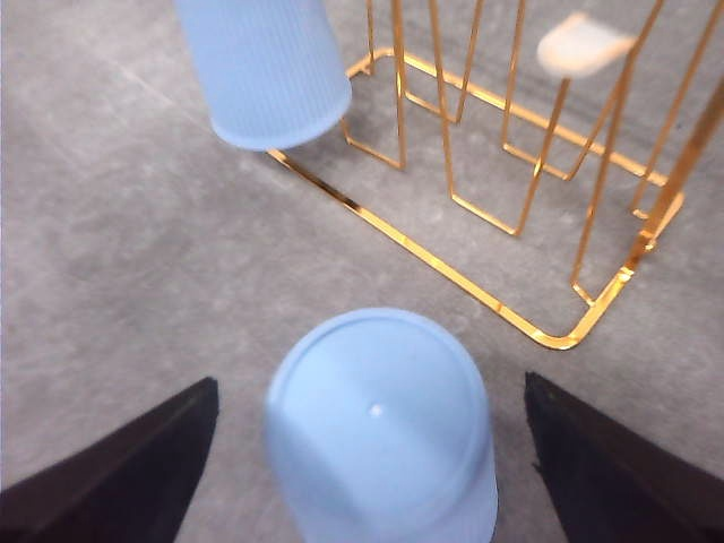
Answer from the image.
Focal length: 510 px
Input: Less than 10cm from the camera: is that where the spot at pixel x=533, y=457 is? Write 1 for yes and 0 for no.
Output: 0
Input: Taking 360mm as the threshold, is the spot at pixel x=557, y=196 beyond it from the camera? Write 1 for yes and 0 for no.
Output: 0
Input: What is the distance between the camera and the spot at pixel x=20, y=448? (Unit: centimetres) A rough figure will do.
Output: 24cm.
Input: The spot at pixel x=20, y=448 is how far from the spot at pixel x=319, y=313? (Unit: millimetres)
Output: It comes to 152mm.
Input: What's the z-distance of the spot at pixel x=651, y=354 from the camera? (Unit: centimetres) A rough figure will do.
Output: Roughly 24cm.
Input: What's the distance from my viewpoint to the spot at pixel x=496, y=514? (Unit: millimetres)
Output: 199mm from the camera.
